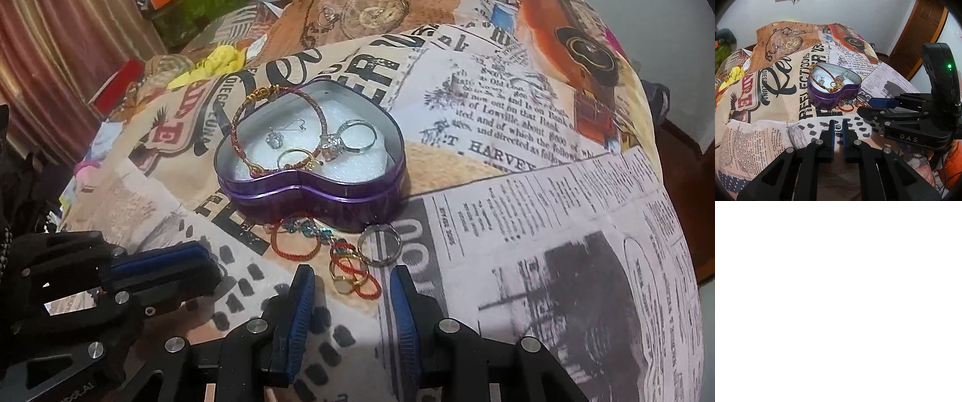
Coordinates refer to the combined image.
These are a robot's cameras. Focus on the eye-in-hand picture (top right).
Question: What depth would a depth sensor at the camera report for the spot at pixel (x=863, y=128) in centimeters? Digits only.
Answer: 13.6

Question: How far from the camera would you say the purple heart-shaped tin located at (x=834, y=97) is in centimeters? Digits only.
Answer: 13.8

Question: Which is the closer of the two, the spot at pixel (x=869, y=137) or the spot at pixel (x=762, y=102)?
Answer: spot at pixel (x=869, y=137)

